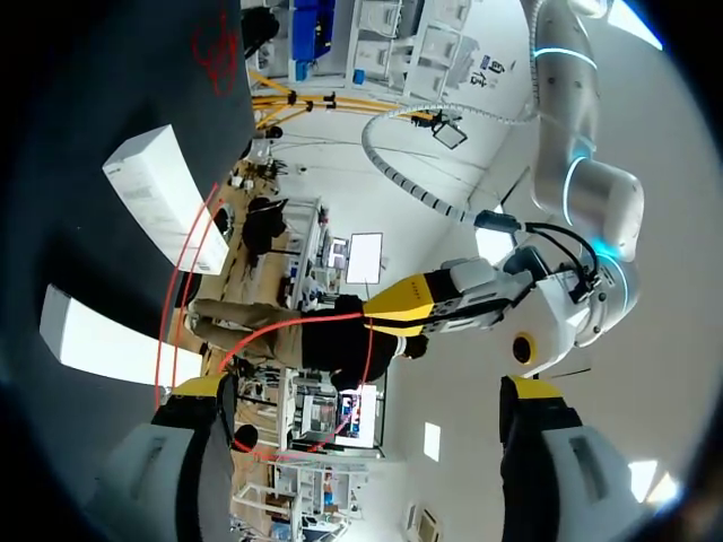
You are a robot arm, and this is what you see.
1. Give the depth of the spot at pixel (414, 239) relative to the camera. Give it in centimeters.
408.4cm
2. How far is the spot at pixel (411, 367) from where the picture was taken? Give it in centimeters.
452.5cm
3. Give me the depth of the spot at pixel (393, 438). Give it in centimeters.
455.7cm
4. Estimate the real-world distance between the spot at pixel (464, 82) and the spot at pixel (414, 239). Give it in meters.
2.801m
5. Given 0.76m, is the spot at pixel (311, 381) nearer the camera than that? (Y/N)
N
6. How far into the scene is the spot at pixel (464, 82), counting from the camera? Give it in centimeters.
155.0cm
